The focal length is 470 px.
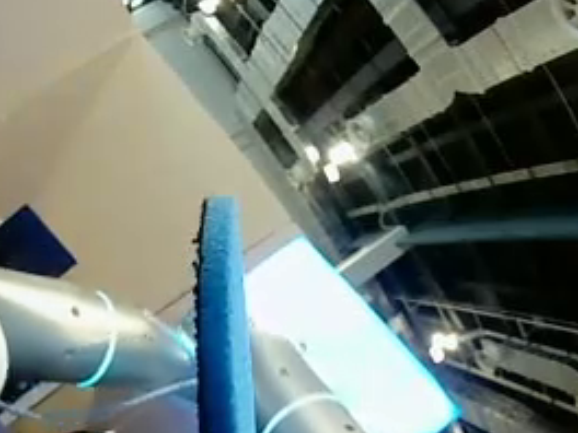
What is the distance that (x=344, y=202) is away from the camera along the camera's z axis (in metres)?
10.115

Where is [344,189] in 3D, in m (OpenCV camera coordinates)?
(1.204, -0.620, 10.074)

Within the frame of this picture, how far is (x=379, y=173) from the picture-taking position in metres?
9.018

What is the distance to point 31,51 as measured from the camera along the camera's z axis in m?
2.100

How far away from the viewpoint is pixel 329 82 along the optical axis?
8590 mm

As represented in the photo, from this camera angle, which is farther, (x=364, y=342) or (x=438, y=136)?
(x=438, y=136)

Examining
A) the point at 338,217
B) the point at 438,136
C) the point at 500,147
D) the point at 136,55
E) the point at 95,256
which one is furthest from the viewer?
the point at 338,217

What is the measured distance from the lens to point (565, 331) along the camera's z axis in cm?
652.8

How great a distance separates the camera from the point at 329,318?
6.020 feet

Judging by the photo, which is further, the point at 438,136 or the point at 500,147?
the point at 438,136

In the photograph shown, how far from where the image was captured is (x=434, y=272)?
29.467ft

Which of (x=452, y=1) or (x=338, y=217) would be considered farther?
(x=338, y=217)

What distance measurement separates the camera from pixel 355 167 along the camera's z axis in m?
9.348

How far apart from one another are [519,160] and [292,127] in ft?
15.988

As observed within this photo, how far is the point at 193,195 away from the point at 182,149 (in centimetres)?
25.8

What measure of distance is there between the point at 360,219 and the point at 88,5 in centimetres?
839.5

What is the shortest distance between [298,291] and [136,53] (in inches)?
63.84

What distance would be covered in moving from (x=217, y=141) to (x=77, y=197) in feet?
2.524

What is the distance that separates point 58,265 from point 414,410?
1.450m

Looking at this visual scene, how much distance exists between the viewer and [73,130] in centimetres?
226.8

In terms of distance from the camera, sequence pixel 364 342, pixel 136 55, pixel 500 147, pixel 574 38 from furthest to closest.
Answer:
1. pixel 500 147
2. pixel 574 38
3. pixel 136 55
4. pixel 364 342

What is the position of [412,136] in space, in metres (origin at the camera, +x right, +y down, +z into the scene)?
(2.168, -1.493, 7.996)

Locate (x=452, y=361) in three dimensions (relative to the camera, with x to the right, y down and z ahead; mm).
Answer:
(3556, 2937, 9166)
